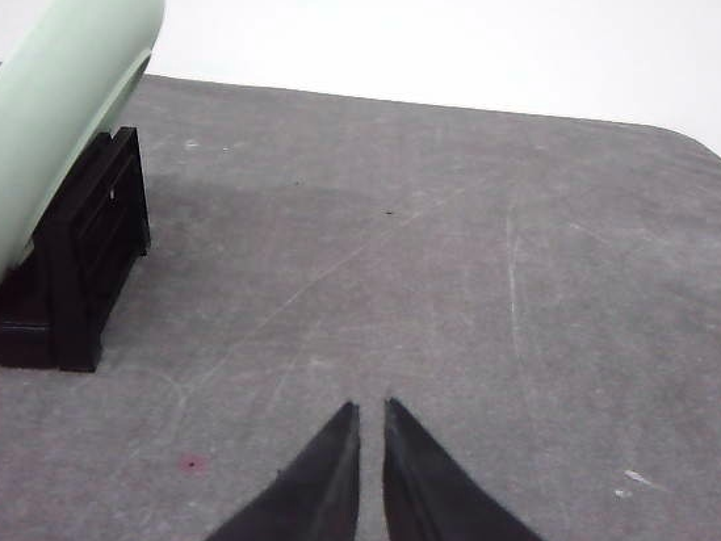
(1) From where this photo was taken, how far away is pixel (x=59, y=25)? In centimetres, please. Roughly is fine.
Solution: Roughly 20 cm.
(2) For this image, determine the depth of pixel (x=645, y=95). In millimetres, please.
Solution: 678 mm, roughly.
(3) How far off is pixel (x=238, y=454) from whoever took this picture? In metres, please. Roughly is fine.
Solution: Estimated at 0.25 m.
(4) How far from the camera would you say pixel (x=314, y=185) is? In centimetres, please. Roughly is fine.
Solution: Around 49 cm.
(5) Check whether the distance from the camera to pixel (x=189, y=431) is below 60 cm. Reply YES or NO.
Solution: YES.
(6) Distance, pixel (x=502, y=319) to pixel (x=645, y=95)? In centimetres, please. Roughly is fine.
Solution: 46 cm
